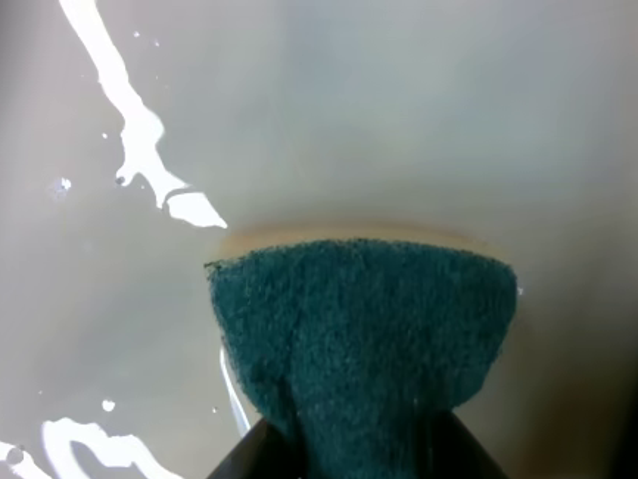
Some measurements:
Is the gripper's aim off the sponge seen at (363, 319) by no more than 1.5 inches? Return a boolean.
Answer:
True
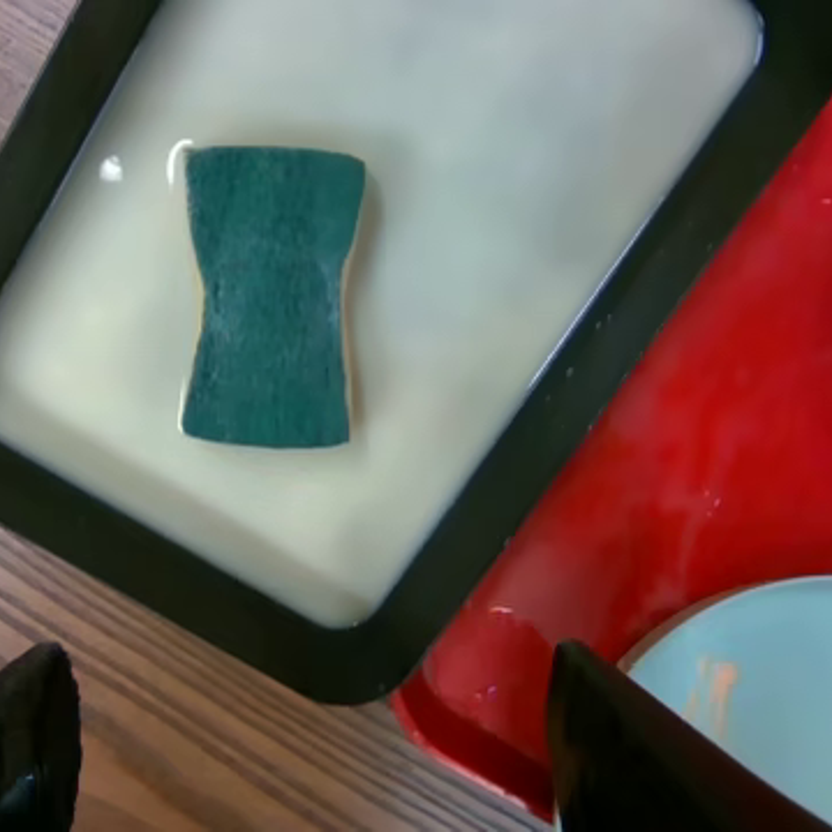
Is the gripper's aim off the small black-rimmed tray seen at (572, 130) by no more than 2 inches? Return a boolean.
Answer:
False
